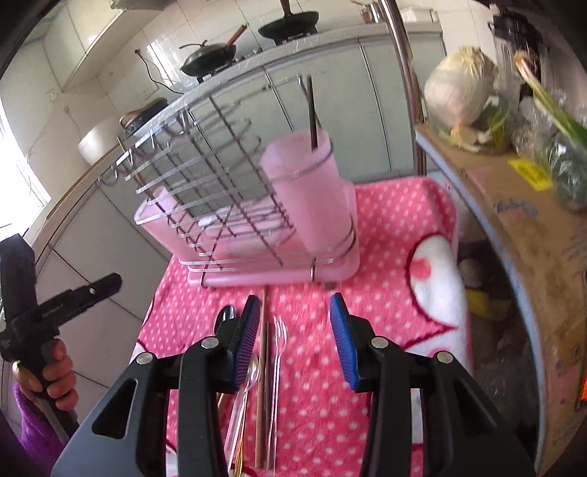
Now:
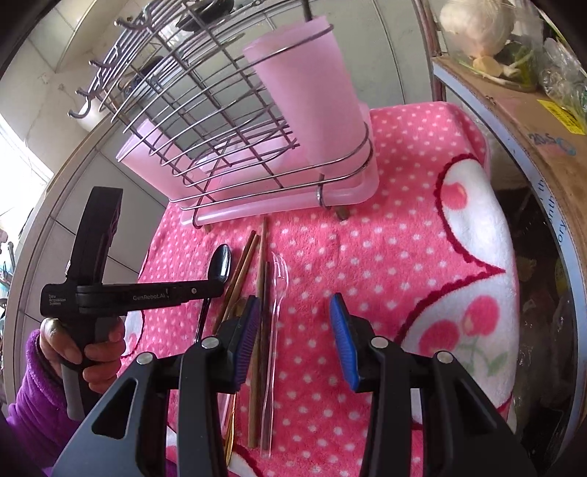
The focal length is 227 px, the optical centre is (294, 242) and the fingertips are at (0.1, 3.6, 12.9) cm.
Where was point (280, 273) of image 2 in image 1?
[280, 333]
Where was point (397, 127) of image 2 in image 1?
[378, 206]
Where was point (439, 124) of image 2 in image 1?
[414, 203]
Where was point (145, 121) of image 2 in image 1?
[162, 188]
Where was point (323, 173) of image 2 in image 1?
[316, 256]
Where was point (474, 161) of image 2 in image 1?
[441, 236]
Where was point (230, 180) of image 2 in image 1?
[234, 250]
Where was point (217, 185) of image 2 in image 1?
[224, 255]
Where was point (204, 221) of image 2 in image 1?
[210, 283]
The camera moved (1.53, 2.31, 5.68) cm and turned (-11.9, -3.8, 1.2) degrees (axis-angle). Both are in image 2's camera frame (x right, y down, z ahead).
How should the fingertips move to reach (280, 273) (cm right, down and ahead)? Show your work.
Same point in image 1: (280, 333)
Lens distortion: too large to triangulate
Estimated depth ≈ 21.7 cm
Right of the camera = (x − centre x) × depth ÷ focal length = (280 − 294) × 21.7 ÷ 227 = -1.3 cm
Down from the camera = (y − centre y) × depth ÷ focal length = (273 − 242) × 21.7 ÷ 227 = 3.0 cm
Offset = (right, down, depth) − fingertips = (-1.3, 3.0, 21.7) − (0.1, 3.6, 12.9) = (-1.4, -0.6, 8.8) cm
Between the fingers? no
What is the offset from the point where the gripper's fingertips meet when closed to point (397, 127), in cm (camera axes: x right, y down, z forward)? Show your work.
Same point in image 1: (378, 206)
Lens distortion: too large to triangulate
Estimated depth ≈ 23.4 cm
Right of the camera ≈ 12.9 cm
Down from the camera ≈ -14.3 cm
Offset = (right, down, depth) − fingertips = (12.9, -14.3, 23.4) − (0.1, 3.6, 12.9) = (12.8, -17.9, 10.5) cm
Between the fingers? no
